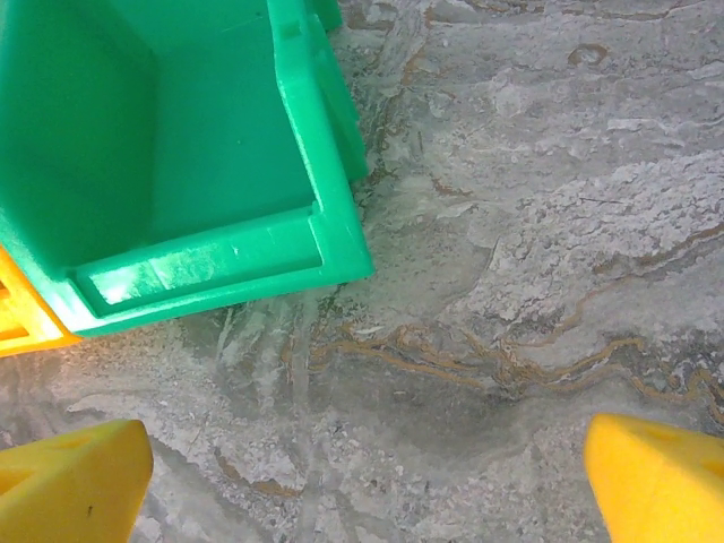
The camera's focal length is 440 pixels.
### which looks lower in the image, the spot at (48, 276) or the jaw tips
The jaw tips.

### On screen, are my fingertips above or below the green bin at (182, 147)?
Below.

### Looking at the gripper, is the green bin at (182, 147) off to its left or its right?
Left.

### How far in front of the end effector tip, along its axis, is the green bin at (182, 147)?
Around 162 millimetres.

